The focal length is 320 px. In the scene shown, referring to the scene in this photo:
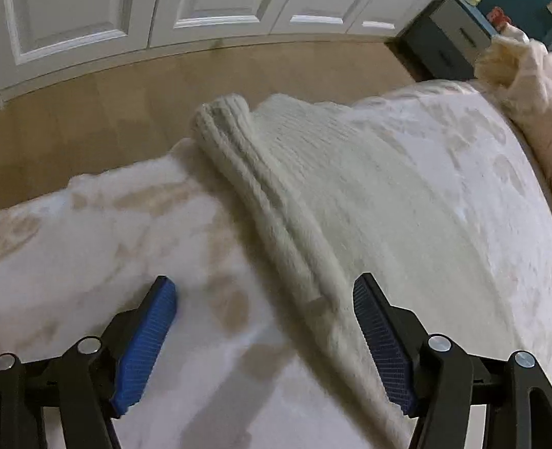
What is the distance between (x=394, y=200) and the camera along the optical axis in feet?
0.60

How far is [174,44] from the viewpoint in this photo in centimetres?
71.4

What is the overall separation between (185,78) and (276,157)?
707mm

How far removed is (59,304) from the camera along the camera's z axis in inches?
3.98

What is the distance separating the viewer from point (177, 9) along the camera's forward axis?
2.003ft

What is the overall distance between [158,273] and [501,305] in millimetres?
246

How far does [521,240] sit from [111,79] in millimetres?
854

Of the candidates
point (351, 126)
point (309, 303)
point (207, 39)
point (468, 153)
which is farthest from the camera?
point (207, 39)

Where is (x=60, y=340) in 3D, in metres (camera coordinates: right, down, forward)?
(-0.082, 0.047, 0.096)

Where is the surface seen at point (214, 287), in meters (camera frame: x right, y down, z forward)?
(-0.025, 0.026, 0.128)

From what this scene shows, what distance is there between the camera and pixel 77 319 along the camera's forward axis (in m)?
0.10

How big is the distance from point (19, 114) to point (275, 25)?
76.8 cm

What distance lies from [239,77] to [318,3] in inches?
14.88

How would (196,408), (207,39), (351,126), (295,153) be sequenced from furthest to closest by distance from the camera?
(207,39) > (351,126) > (295,153) > (196,408)

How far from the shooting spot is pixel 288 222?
0.452 ft

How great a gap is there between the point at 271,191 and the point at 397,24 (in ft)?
4.79

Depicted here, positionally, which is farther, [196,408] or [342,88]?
[342,88]

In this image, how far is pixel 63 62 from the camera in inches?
21.34

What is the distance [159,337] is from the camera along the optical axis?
97 mm

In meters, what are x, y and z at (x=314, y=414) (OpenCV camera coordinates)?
(0.017, 0.085, 0.123)

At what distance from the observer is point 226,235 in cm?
14.0

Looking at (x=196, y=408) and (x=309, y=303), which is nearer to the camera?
(x=196, y=408)
